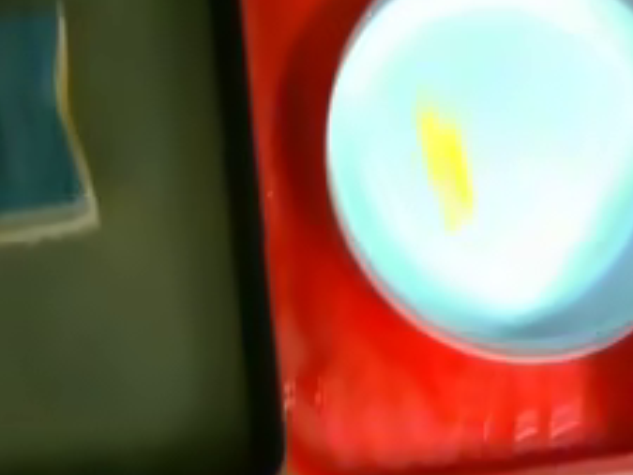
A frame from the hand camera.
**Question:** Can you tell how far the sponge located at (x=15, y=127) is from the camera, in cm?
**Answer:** 36.8 centimetres

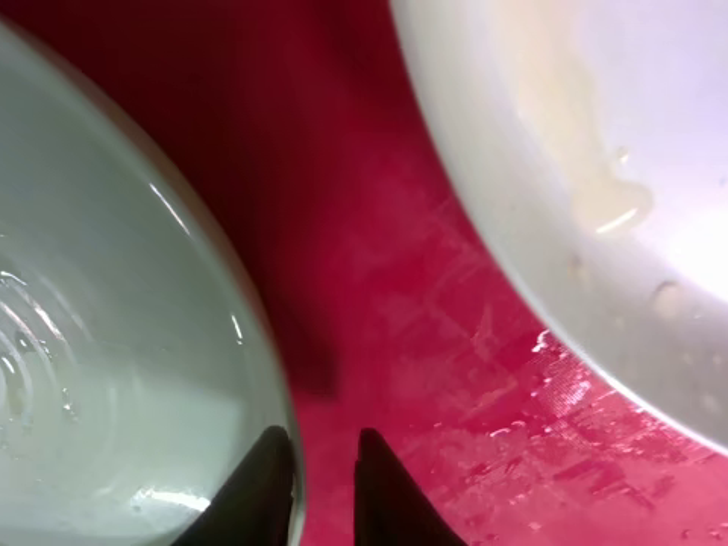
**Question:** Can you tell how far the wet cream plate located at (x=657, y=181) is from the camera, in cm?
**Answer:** 7.9 centimetres

